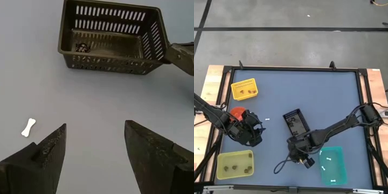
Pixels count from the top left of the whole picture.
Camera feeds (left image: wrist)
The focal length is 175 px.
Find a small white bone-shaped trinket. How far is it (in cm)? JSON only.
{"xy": [29, 128], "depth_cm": 23.1}
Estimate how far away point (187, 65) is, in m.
0.19
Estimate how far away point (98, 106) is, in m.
0.26
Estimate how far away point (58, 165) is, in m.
0.08
